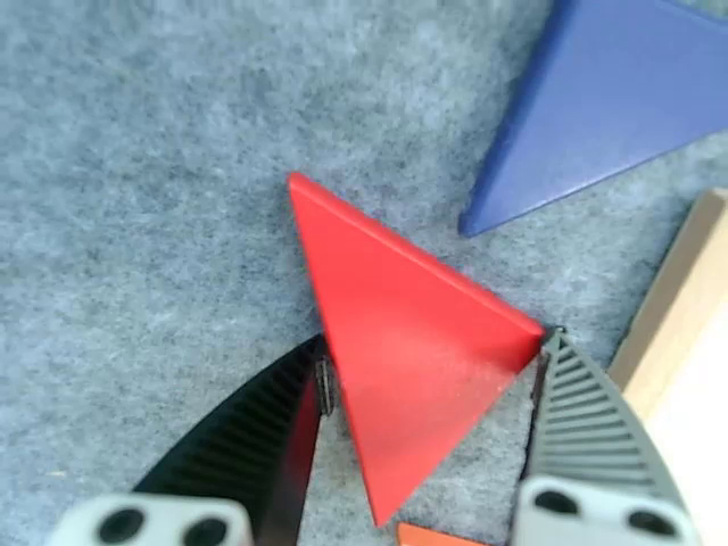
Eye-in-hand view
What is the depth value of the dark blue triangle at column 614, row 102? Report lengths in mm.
84mm
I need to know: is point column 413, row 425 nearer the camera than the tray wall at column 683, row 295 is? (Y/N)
N
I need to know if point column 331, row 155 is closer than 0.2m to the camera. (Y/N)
Y
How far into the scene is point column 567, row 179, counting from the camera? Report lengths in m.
0.091m
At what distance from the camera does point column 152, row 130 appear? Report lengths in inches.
3.8in
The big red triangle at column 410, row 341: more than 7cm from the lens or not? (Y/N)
Y
